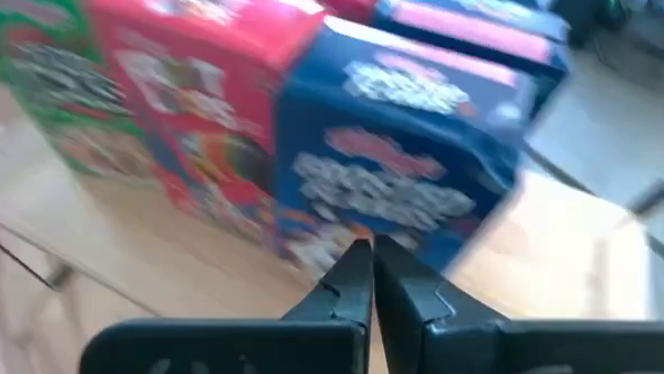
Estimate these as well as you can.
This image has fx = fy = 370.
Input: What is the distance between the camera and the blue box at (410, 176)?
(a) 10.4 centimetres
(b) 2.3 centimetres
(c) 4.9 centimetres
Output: a
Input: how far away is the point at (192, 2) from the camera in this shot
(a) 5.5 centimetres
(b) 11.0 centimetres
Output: b
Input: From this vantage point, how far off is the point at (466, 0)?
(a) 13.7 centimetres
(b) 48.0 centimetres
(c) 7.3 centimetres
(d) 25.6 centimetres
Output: a
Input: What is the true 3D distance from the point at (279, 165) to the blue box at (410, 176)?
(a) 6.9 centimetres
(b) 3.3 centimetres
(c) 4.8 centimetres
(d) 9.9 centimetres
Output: c
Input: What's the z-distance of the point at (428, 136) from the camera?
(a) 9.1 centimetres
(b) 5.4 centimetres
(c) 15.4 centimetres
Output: a
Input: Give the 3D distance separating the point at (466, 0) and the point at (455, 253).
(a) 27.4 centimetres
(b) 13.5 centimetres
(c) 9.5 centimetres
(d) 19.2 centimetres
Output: c
